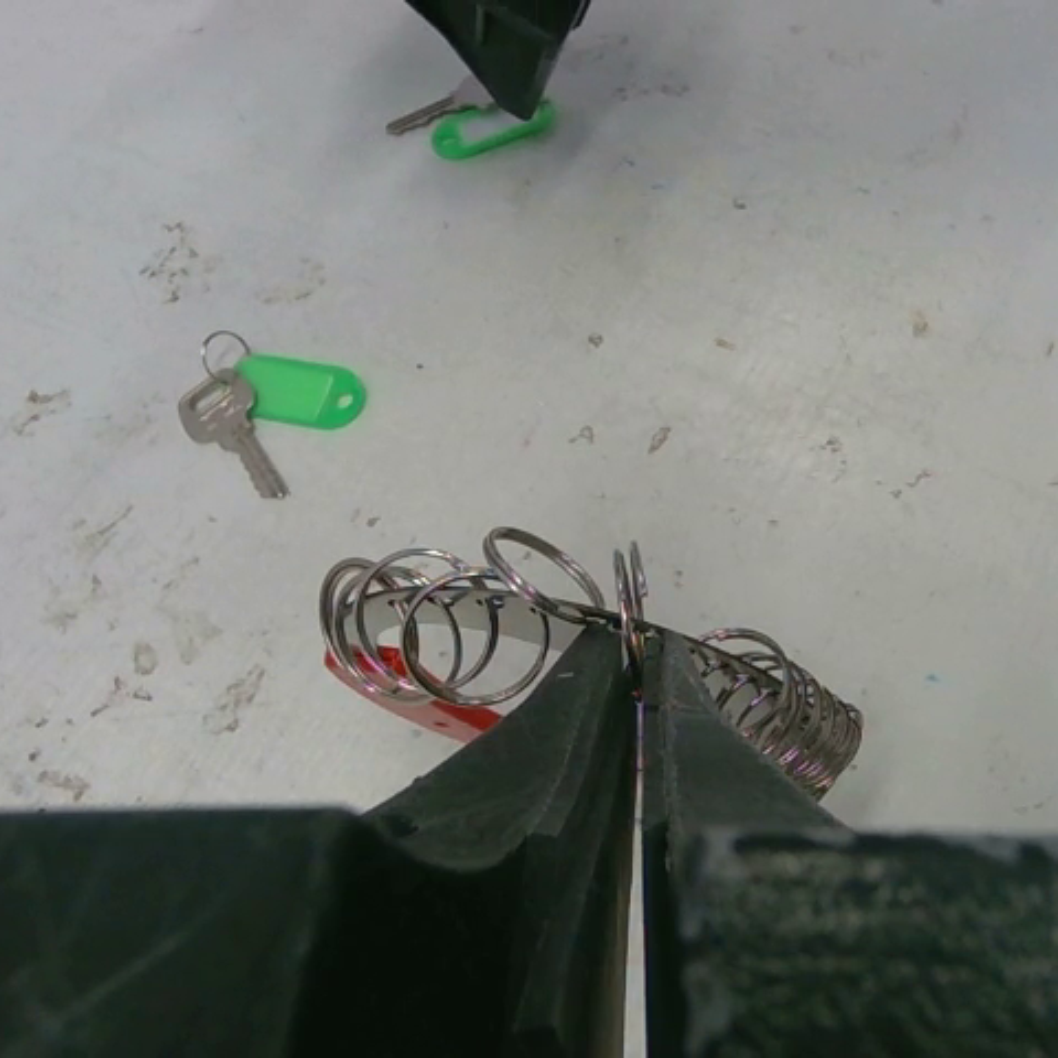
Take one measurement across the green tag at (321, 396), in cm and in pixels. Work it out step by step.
Real size ≈ 3.8 cm
Edges: (253, 385), (364, 403)
Apparent size = √((364 − 253)² + (403 − 385)²) = 112 px
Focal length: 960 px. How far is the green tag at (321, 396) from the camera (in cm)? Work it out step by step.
Depth = focal length × real size / apparent size = 960 × 3.8 / 112 = 32.6 cm
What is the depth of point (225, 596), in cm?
28.5
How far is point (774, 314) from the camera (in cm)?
32.2
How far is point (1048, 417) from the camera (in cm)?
30.2
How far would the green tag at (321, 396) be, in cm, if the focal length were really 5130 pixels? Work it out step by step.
Depth = focal length × real size / apparent size = 5130 × 3.8 / 112 = 174.1 cm
